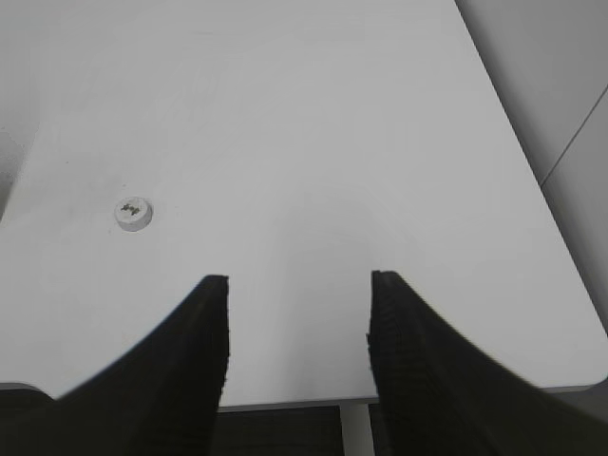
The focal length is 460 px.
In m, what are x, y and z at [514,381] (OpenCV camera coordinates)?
(0.032, 0.026, 0.073)

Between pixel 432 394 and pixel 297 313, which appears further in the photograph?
pixel 297 313

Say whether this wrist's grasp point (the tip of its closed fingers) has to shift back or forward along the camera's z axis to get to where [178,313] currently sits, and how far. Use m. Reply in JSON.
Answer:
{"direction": "back", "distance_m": 0.026}

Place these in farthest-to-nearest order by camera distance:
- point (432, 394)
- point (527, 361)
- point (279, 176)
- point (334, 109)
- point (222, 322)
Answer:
point (334, 109) → point (279, 176) → point (527, 361) → point (222, 322) → point (432, 394)

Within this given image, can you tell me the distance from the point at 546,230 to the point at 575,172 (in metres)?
0.071

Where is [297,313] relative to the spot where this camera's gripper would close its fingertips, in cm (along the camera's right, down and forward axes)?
(-0.5, 5.4, 24.0)

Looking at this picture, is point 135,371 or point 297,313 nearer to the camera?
point 135,371

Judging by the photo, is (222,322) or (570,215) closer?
(222,322)

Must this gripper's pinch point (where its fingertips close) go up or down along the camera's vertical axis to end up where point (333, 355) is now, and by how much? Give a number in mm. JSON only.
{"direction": "down", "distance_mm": 81}

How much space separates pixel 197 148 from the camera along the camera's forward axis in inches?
18.01

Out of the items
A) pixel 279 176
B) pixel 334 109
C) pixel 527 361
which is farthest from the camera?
pixel 334 109

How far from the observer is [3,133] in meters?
0.459

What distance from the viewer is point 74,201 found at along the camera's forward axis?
416mm

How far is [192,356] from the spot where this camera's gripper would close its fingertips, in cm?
4.1

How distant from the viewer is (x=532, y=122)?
504 mm

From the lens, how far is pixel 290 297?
0.368 meters

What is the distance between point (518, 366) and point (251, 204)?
24.9 cm

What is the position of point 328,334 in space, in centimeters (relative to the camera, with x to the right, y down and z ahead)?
(1.7, 9.4, 35.2)

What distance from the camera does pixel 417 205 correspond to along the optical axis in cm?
42.5

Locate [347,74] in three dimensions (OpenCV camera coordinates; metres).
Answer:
(0.047, -0.155, 0.530)

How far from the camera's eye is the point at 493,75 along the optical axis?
58.4 cm

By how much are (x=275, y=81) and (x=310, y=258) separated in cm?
22.9

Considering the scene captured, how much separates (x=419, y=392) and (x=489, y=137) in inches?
17.54

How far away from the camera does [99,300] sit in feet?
1.189

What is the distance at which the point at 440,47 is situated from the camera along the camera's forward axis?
56.6cm

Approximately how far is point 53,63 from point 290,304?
0.392 metres

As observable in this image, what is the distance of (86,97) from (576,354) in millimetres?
507
